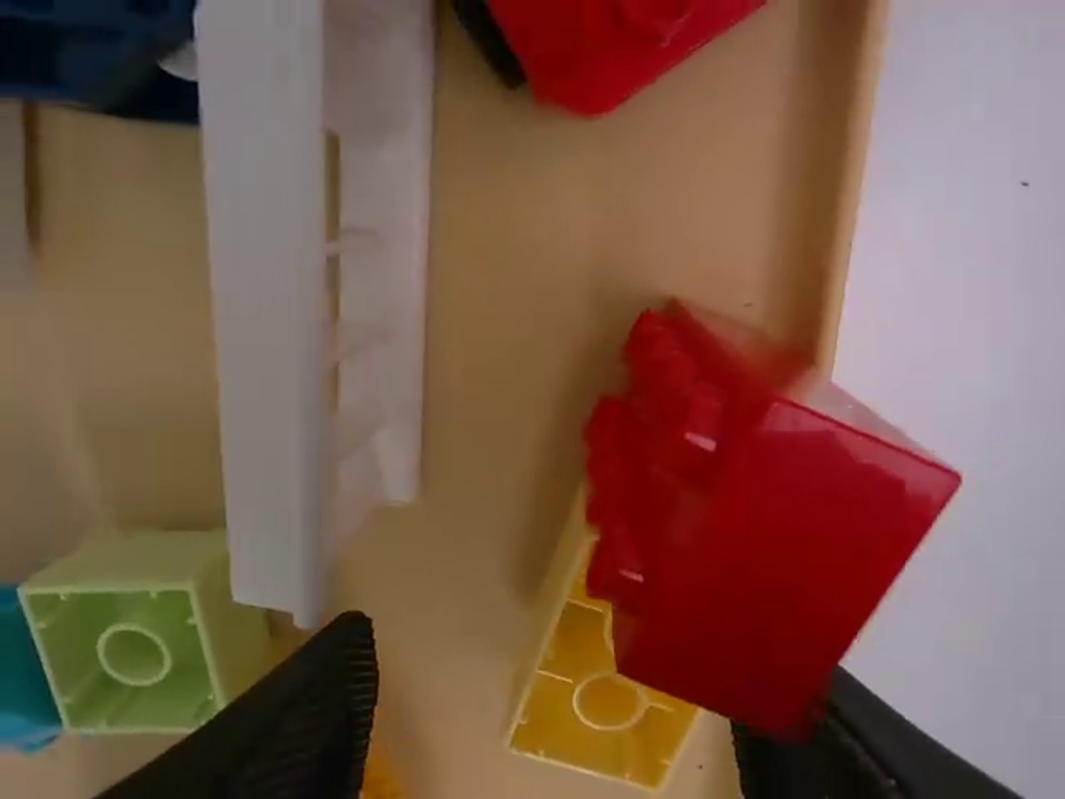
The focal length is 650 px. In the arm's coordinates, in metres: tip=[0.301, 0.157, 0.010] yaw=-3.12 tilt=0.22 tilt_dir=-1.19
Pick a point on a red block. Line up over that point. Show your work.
Red block: pixel (782, 558)
Spot straight below the gripper: (557, 583)
Error right in the image: about 0.024 m
Error up in the image: about 0.028 m
Image right, in the arm's axes = (cos(yaw), sin(yaw)) = (cos(-3.12), sin(-3.12)) = (-1.000, -0.022)
Image up, in the arm's axes = (-sin(yaw), cos(yaw)) = (0.022, -1.000)
Move = error right * image right + error up * image up = 0.024 * (-1.000, -0.022) + 0.028 * (0.022, -1.000) = (-0.023, -0.029) m
Target = tip + move = (0.301, 0.157) + (-0.023, -0.029) = (0.278, 0.128) m
Length of the move = sqrt((-0.023)^2 + (-0.029)^2) = 0.037 m
Lined up before moving (within 0.02 m)? 0.037 >= 0.02, so no
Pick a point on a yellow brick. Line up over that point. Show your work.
Yellow brick: pixel (608, 709)
Spot straight below the gripper: (557, 583)
Error right in the image: about 0.008 m
Error up in the image: about -0.027 m
Image right, in the arm's axes = (cos(yaw), sin(yaw)) = (cos(-3.12), sin(-3.12)) = (-1.000, -0.022)
Image up, in the arm's axes = (-sin(yaw), cos(yaw)) = (0.022, -1.000)
Move = error right * image right + error up * image up = 0.008 * (-1.000, -0.022) + (-0.027) * (0.022, -1.000) = (-0.009, 0.027) m
Target = tip + move = (0.301, 0.157) + (-0.009, 0.027) = (0.292, 0.184) m
Length of the move = sqrt((-0.009)^2 + 0.027^2) = 0.028 m
Lined up before moving (within 0.02 m)? 0.028 >= 0.02, so no
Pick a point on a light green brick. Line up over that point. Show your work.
Light green brick: pixel (143, 631)
Spot straight below the gripper: (557, 583)
Error right in the image: about -0.075 m
Error up in the image: about -0.011 m
Image right, in the arm's axes = (cos(yaw), sin(yaw)) = (cos(-3.12), sin(-3.12)) = (-1.000, -0.022)
Image up, in the arm's axes = (-sin(yaw), cos(yaw)) = (0.022, -1.000)
Move = error right * image right + error up * image up = -0.075 * (-1.000, -0.022) + (-0.011) * (0.022, -1.000) = (0.075, 0.013) m
Target = tip + move = (0.301, 0.157) + (0.075, 0.013) = (0.376, 0.170) m
Length of the move = sqrt(0.075^2 + 0.013^2) = 0.076 m
Lined up before moving (within 0.02 m)? 0.076 >= 0.02, so no
